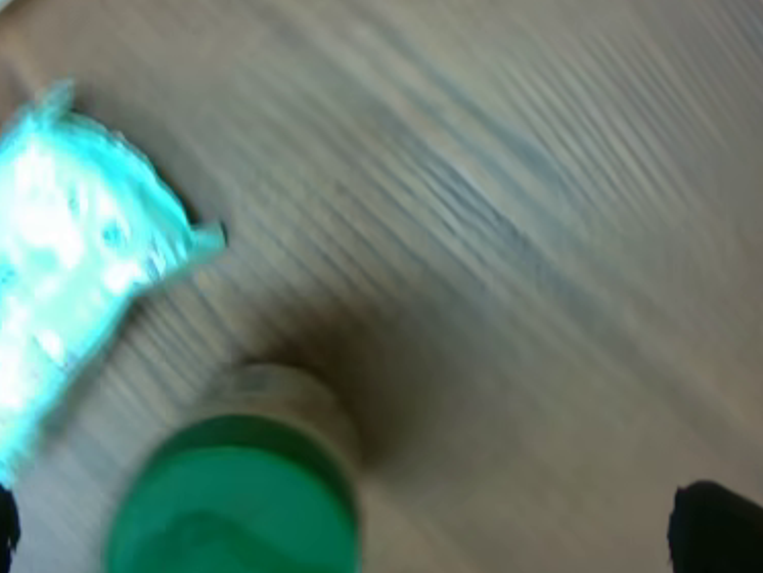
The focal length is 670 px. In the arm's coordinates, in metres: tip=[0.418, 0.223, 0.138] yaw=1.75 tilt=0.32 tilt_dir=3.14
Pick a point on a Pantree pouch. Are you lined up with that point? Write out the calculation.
Pantree pouch: at (64, 232)
Going straight down, the gripper lands at: (334, 317)
Gap right in the picture ≈ -0.087 m
Gap up in the picture ≈ 0.032 m
Picture right, in the arm's axes = (cos(yaw), sin(yaw)) = (cos(1.75), sin(1.75)) = (-0.178, 0.984)
Picture up, in the arm's axes = (-sin(yaw), cos(yaw)) = (-0.984, -0.178)
Move = gap right · picture right + gap up · picture up = -0.087 · (-0.178, 0.984) + 0.032 · (-0.984, -0.178) = (-0.016, -0.091) m
New position = tip + move = (0.418, 0.223) + (-0.016, -0.091) = (0.402, 0.132) m
Distance to move = √((-0.016)² + (-0.091)²) = 0.092 m
Lined up (within 0.02 m)? 0.092 ≥ 0.02, so no
